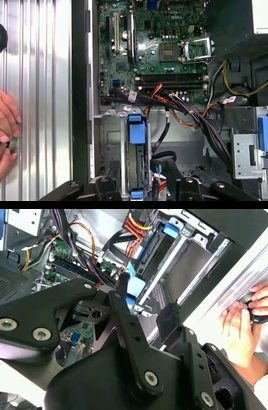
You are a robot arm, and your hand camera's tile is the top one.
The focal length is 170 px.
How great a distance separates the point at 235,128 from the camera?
27.5 cm

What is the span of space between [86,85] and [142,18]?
0.816ft

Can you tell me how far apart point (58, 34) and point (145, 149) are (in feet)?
1.133

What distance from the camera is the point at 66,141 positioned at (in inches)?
15.22

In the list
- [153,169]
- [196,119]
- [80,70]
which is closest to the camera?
[153,169]

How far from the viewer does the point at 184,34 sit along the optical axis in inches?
14.93

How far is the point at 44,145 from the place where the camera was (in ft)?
1.271

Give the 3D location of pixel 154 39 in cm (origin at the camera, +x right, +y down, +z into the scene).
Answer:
(4.8, -14.5, 38.0)

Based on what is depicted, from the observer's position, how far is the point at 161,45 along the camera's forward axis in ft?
1.239

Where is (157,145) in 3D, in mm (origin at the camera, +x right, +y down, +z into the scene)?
(50, 89, 340)

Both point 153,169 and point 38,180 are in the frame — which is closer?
point 153,169

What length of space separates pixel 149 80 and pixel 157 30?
0.398 feet

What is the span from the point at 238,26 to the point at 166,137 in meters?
0.256

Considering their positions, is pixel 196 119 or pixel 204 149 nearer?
pixel 196 119

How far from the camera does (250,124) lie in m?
0.240

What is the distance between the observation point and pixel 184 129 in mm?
387

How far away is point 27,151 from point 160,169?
0.344m

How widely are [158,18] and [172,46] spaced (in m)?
0.075

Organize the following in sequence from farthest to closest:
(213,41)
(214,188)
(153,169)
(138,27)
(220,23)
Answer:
(138,27) > (213,41) > (220,23) > (153,169) > (214,188)

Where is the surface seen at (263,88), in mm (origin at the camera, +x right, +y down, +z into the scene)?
(269, -28, 339)

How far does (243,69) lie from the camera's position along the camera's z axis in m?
0.385

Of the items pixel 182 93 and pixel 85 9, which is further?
pixel 182 93

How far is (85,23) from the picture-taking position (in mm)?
222
